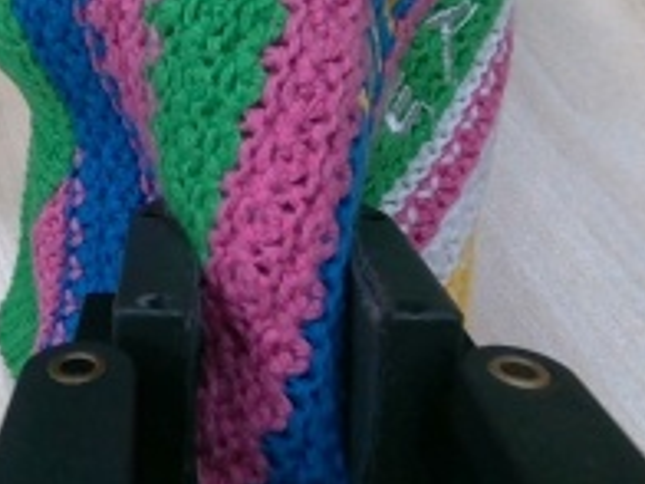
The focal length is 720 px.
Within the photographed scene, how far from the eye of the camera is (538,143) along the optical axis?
0.177m

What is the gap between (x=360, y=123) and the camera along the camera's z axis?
86mm

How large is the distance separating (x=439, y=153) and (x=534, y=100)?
8.2cm

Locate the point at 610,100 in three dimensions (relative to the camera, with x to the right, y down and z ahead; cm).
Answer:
(6.6, -3.3, 18.0)

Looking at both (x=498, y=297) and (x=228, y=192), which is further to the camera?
(x=498, y=297)

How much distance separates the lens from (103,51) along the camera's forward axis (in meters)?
0.090

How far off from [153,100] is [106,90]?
1.2 cm

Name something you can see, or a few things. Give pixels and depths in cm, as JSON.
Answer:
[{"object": "cloth", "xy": [278, 87], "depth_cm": 8.3}]

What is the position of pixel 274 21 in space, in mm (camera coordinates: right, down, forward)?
(-6, -26, 84)

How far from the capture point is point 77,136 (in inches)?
4.13

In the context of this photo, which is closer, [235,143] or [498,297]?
[235,143]

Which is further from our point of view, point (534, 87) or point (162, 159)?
point (534, 87)

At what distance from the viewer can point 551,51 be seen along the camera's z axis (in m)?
0.185

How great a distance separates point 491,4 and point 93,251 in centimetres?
6.9

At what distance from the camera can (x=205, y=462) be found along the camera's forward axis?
0.085 metres

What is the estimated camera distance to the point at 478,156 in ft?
0.375

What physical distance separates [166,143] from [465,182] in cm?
4.8

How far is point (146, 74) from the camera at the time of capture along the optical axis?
8.7cm
